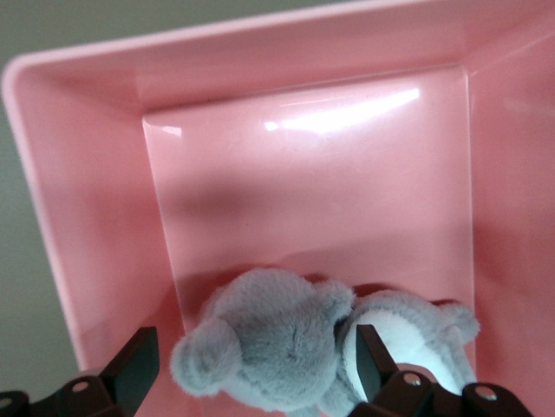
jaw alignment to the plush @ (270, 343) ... 0.2 inches to the right / 0.6 inches down
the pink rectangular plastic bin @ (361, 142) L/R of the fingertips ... right
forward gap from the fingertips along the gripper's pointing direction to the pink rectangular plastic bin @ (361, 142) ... 2.8 inches
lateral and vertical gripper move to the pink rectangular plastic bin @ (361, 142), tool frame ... 2.6 inches to the right / 3.8 inches up
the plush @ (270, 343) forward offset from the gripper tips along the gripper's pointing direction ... 0.7 inches
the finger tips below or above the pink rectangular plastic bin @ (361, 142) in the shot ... below
